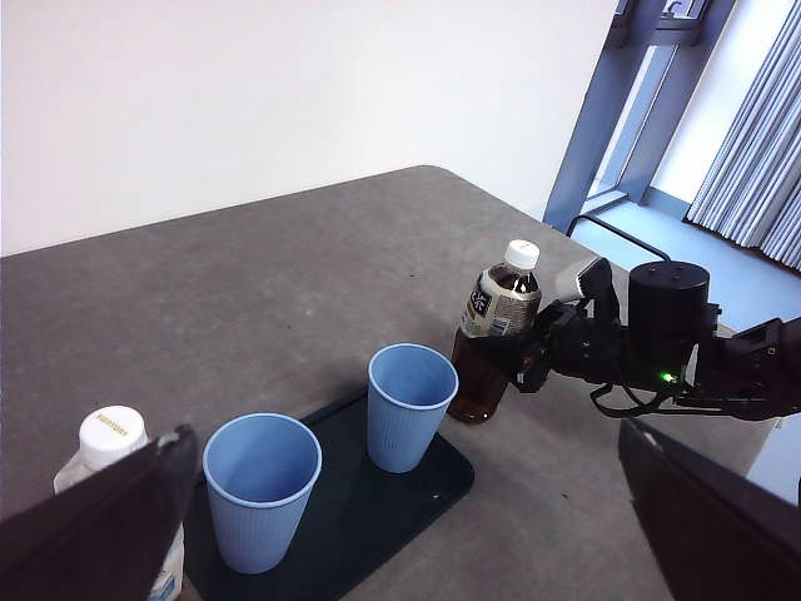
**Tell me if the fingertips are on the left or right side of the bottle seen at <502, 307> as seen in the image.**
left

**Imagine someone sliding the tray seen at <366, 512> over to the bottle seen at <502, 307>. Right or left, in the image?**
right

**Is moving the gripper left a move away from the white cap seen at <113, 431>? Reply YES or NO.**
NO

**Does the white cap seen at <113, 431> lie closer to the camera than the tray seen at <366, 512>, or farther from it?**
closer

